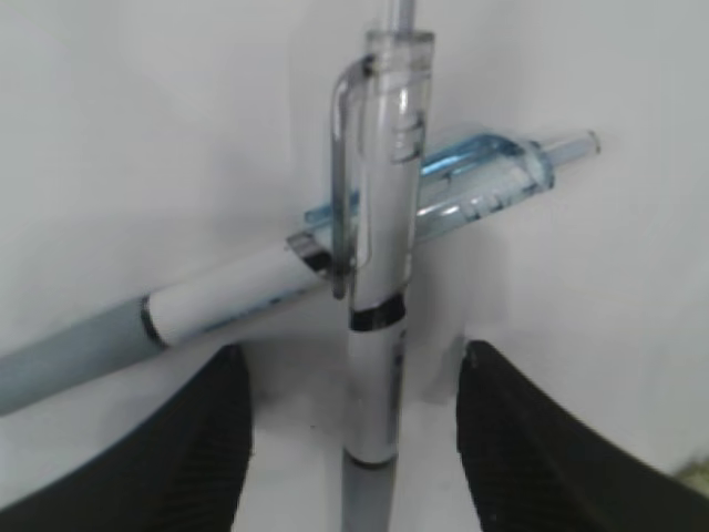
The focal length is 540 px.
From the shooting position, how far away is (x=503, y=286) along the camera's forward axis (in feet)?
0.41

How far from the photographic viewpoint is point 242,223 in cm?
11.3

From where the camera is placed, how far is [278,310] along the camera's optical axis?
0.12 metres

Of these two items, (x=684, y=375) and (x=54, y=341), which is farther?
(x=684, y=375)

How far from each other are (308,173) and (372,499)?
0.07 m

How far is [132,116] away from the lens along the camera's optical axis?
10.6 cm

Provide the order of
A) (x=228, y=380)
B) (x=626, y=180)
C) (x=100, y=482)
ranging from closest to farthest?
(x=100, y=482)
(x=228, y=380)
(x=626, y=180)

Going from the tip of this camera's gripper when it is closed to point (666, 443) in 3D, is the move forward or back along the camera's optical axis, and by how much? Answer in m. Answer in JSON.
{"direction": "forward", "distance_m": 0.019}

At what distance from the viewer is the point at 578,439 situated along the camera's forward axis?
0.262 ft

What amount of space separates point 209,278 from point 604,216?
0.284 ft

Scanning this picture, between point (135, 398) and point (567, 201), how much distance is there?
0.343 ft

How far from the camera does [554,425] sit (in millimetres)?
84

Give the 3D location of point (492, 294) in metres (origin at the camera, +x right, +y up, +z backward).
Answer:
(0.031, -0.011, -0.124)

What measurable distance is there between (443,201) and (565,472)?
5.5 centimetres

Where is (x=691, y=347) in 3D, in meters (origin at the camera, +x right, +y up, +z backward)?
(0.081, -0.025, -0.133)

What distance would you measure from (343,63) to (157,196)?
0.05 meters

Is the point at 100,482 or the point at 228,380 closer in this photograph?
the point at 100,482

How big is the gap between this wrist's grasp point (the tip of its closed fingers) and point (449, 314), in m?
0.02

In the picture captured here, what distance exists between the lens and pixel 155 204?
0.11 metres

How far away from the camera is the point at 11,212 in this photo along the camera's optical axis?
0.11 meters

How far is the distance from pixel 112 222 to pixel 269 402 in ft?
0.17

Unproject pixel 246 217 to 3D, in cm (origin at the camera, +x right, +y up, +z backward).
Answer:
(-2.3, 0.6, -11.3)

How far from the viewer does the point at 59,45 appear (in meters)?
0.10

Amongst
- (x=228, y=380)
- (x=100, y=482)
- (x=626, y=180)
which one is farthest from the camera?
(x=626, y=180)

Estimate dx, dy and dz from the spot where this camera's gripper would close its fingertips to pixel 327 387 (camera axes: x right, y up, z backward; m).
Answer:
(-0.006, -0.007, -0.004)

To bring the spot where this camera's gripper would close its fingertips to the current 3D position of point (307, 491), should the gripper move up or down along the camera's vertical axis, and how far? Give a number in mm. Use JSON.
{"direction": "down", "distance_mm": 34}

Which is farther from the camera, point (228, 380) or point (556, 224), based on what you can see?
point (556, 224)
